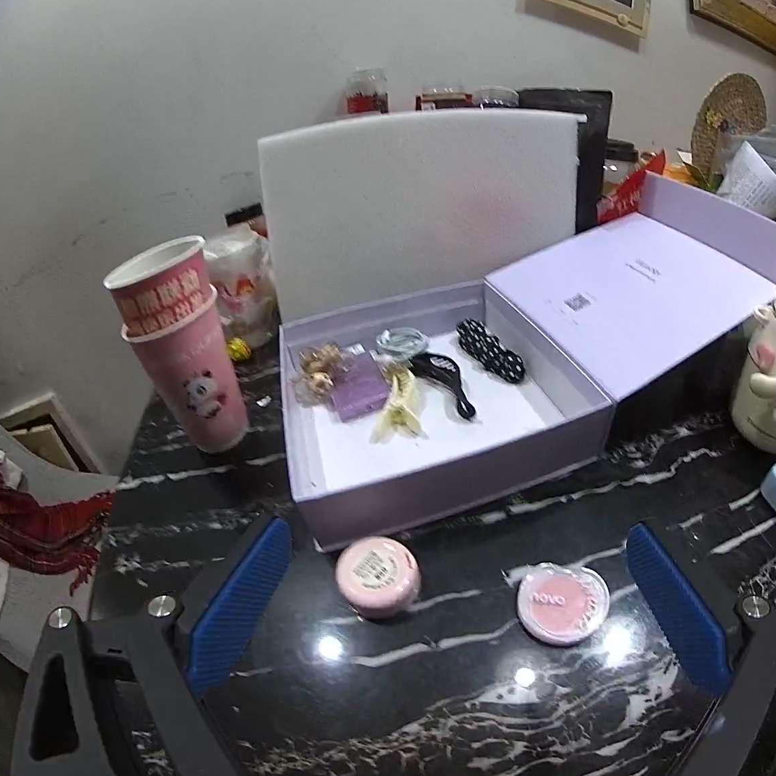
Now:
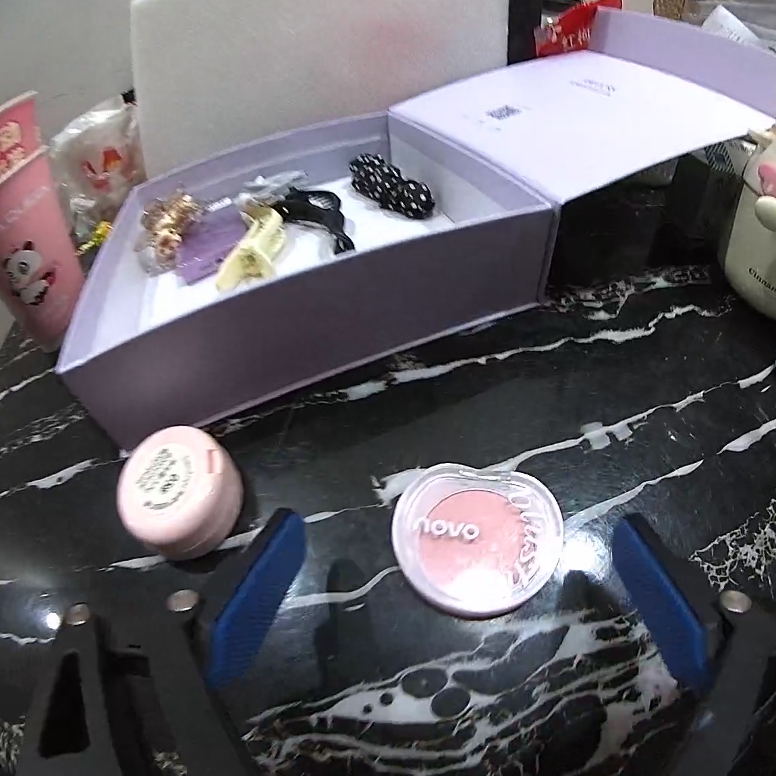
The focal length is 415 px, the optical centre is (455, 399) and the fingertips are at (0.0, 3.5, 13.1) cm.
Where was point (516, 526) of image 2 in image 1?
[584, 598]
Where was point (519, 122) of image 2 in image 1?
[590, 315]
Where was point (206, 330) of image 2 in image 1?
[399, 485]
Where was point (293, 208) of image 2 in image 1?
[418, 366]
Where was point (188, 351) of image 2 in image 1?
[390, 495]
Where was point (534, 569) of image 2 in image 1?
[593, 620]
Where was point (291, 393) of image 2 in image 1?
[445, 518]
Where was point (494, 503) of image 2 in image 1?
[573, 585]
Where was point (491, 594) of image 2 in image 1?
[570, 632]
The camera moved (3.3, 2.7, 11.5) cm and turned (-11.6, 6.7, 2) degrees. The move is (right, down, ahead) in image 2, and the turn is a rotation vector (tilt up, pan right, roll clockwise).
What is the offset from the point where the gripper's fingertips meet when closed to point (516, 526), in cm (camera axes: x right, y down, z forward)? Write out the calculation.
In image 1: (584, 598)
Lens distortion: too large to triangulate
Depth ≈ 12.8 cm
Right of the camera ≈ 2.0 cm
Down from the camera ≈ 4.1 cm
From the fingertips = (right, down, depth) - fingertips = (2.0, 4.1, 12.8) - (0.0, 3.5, 13.1) = (2.0, 0.6, -0.3) cm
Between the fingers? yes
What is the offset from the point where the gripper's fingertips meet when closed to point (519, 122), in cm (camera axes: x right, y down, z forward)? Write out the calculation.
In image 1: (590, 315)
Lens distortion: too large to triangulate
Depth ≈ 21.1 cm
Right of the camera ≈ 3.9 cm
Down from the camera ≈ -17.0 cm
From the fingertips = (right, down, depth) - fingertips = (3.9, -17.0, 21.1) - (0.0, 3.5, 13.1) = (3.9, -20.5, 8.0) cm
Between the fingers? no
